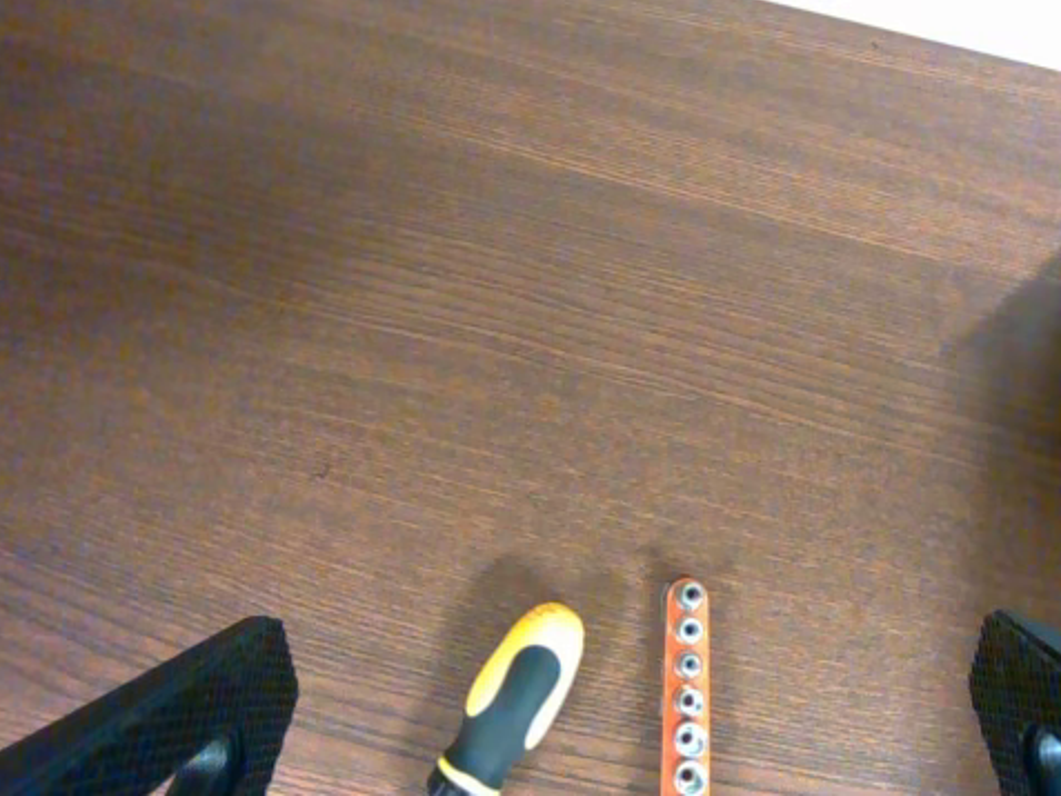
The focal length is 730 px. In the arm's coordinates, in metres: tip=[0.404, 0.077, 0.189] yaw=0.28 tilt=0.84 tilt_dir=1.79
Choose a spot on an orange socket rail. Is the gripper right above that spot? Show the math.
Orange socket rail: at (688, 599)
Where the gripper would land: (599, 673)
Offset right in the picture ≈ 0.032 m
Offset up in the picture ≈ 0.026 m
Picture right, in the arm's axes = (cos(yaw), sin(yaw)) = (cos(0.28), sin(0.28)) = (0.961, 0.276)
Picture up, in the arm's axes = (-sin(yaw), cos(yaw)) = (-0.276, 0.961)
Move = offset right × picture right + offset up × picture up = 0.032 × (0.961, 0.276) + 0.026 × (-0.276, 0.961) = (0.024, 0.034) m
New position = tip + move = (0.404, 0.077) + (0.024, 0.034) = (0.428, 0.111) m
Length of the move = √(0.024² + 0.034²) = 0.042 m
Lined up (within 0.02 m)? 0.042 ≥ 0.02, so no
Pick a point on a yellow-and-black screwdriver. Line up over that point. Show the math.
Yellow-and-black screwdriver: at (519, 688)
Where the gripper would land: (599, 673)
Offset right in the picture ≈ -0.028 m
Offset up in the picture ≈ -0.006 m
Picture right, in the arm's axes = (cos(yaw), sin(yaw)) = (cos(0.28), sin(0.28)) = (0.961, 0.276)
Picture up, in the arm's axes = (-sin(yaw), cos(yaw)) = (-0.276, 0.961)
Move = offset right × picture right + offset up × picture up = -0.028 × (0.961, 0.276) + (-0.006) × (-0.276, 0.961) = (-0.025, -0.013) m
New position = tip + move = (0.404, 0.077) + (-0.025, -0.013) = (0.379, 0.064) m
Length of the move = √((-0.025)² + (-0.013)²) = 0.028 m
Lined up to begin with (within 0.02 m)? 0.028 ≥ 0.02, so no
